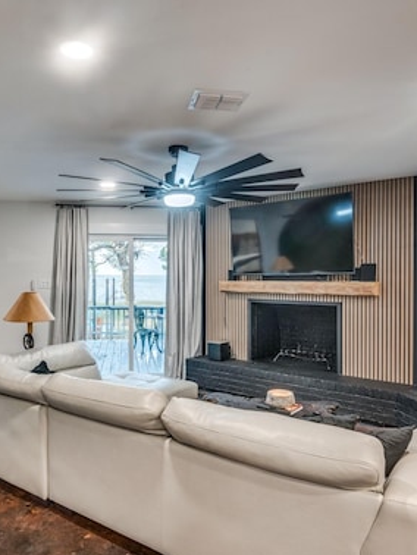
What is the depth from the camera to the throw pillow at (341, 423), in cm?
195.3
